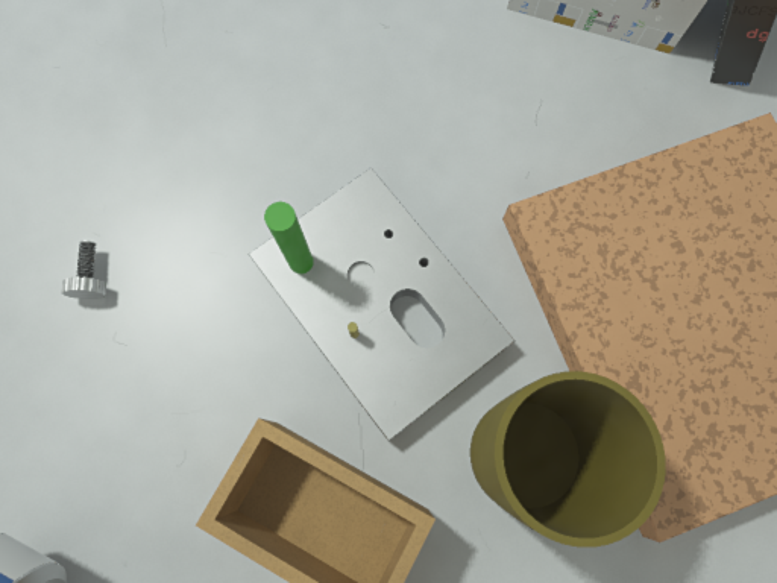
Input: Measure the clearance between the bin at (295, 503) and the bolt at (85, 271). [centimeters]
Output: 10.5 cm
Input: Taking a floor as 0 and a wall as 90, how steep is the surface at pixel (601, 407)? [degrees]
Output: 89 degrees
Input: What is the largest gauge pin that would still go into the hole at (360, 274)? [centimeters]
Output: 1.3 cm
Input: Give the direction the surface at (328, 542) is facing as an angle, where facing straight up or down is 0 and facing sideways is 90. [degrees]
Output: 0 degrees
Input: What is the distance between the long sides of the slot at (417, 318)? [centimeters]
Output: 1.7 cm
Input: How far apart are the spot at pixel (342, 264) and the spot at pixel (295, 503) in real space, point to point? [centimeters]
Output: 11.2 cm
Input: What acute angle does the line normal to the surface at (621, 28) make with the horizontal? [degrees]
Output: 0 degrees
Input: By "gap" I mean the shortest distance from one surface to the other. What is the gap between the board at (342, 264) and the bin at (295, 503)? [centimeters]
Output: 1.8 cm
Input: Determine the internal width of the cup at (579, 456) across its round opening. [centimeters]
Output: 5.2 cm
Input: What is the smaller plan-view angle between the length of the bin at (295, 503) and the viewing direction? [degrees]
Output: 61 degrees
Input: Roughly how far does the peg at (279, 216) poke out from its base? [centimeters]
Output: 6.1 cm
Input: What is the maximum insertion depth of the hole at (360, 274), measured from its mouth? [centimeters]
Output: 0.3 cm
